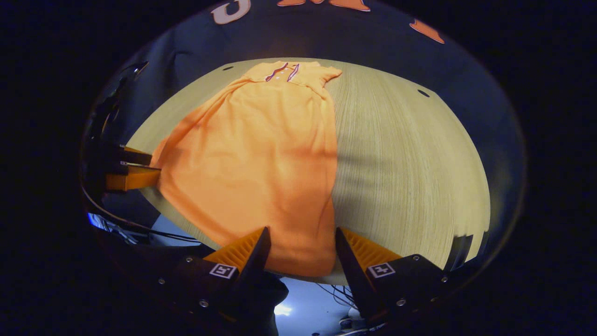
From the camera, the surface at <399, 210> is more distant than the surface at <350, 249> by 42 millimetres.
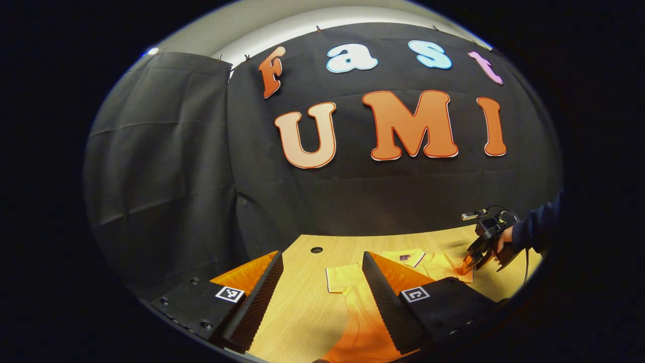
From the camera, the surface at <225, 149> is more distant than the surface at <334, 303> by 418 millimetres.
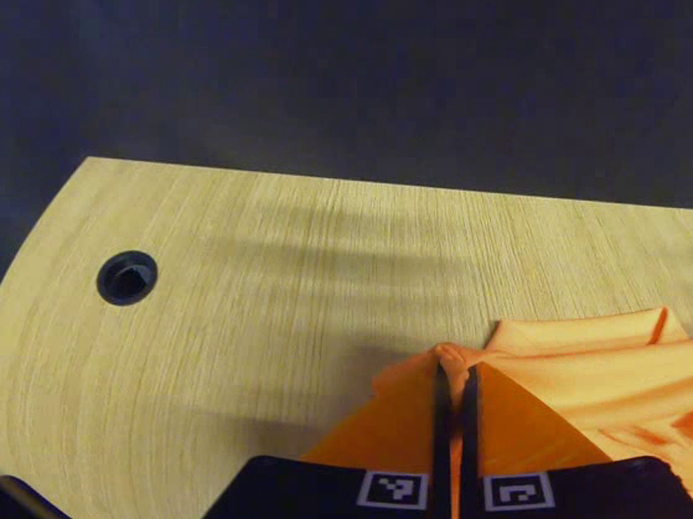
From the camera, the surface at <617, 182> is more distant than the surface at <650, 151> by 43 millimetres.
